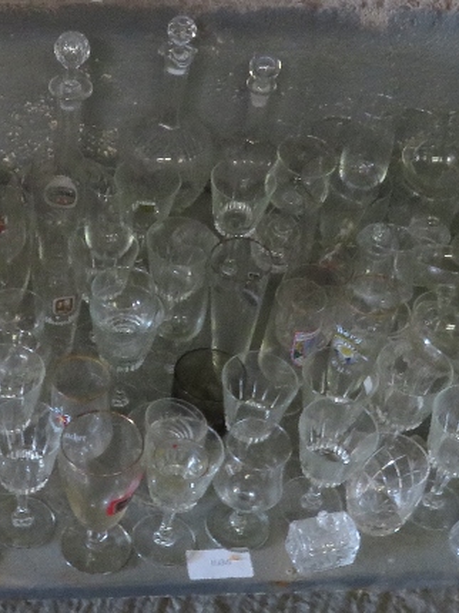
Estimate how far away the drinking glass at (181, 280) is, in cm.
162.0
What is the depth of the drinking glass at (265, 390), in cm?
150.1
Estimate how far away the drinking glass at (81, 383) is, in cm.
145.8
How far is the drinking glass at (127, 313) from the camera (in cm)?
155.0
